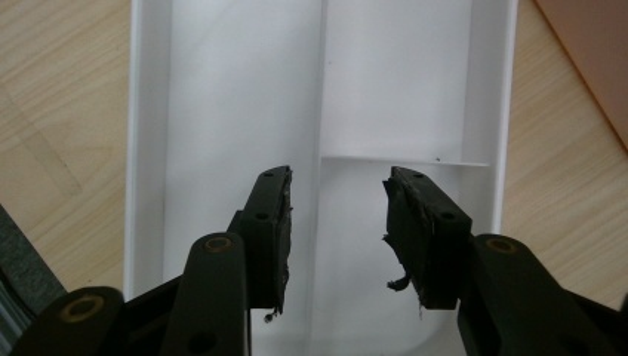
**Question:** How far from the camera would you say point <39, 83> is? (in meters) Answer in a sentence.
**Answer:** Looking through the camera, point <39, 83> is about 0.153 meters away.

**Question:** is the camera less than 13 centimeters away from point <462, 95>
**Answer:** no

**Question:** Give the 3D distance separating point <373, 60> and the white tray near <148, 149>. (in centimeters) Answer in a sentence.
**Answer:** The segment joining point <373, 60> and the white tray near <148, 149> has a length of 11.5 centimeters.

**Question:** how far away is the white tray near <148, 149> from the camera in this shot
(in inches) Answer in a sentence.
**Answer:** The estimated depth of the white tray near <148, 149> from the camera is 5.7 inches.

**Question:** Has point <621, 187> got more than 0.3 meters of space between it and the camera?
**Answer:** no

